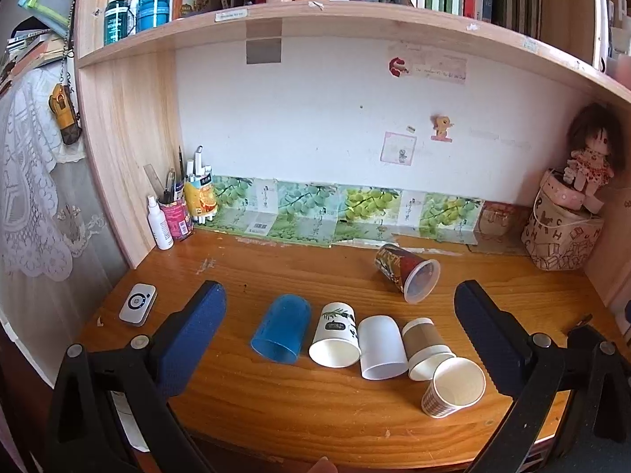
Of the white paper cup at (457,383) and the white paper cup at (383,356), the white paper cup at (383,356) is less tall.
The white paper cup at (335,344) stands 0.067 m high.
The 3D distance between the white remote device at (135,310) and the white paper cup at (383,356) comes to 0.436 m.
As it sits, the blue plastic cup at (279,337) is 0.057 m tall.
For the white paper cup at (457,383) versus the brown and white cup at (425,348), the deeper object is the brown and white cup.
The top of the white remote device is 0.018 m above the work surface.
